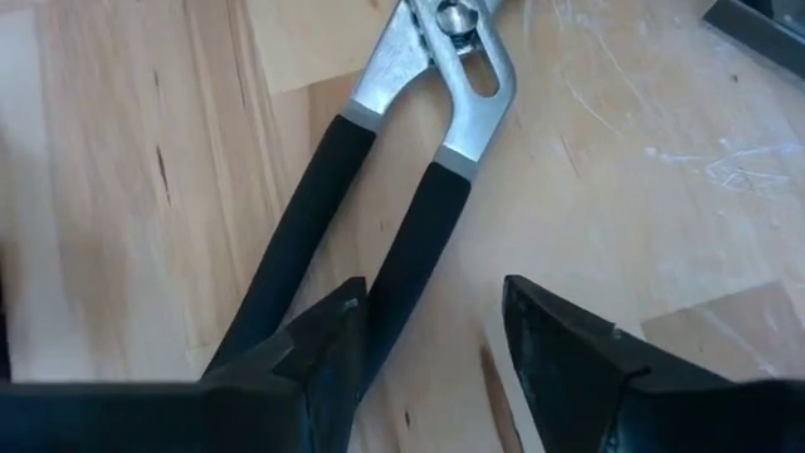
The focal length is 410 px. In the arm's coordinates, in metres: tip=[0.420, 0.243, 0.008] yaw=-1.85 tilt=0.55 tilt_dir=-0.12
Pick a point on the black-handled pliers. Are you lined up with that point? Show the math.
Black-handled pliers: at (428, 224)
Where the gripper would land: (440, 296)
Offset right in the picture ≈ -0.003 m
Offset up in the picture ≈ 0.019 m
Picture right, in the arm's axes = (cos(yaw), sin(yaw)) = (cos(-1.85), sin(-1.85)) = (-0.276, -0.961)
Picture up, in the arm's axes = (-sin(yaw), cos(yaw)) = (0.961, -0.276)
Move = offset right × picture right + offset up × picture up = -0.003 × (-0.276, -0.961) + 0.019 × (0.961, -0.276) = (0.019, -0.002) m
Target = tip + move = (0.420, 0.243) + (0.019, -0.002) = (0.439, 0.241) m
Length of the move = √(0.019² + (-0.002)²) = 0.019 m
Lined up (within 0.02 m)? 0.019 < 0.02, so yes
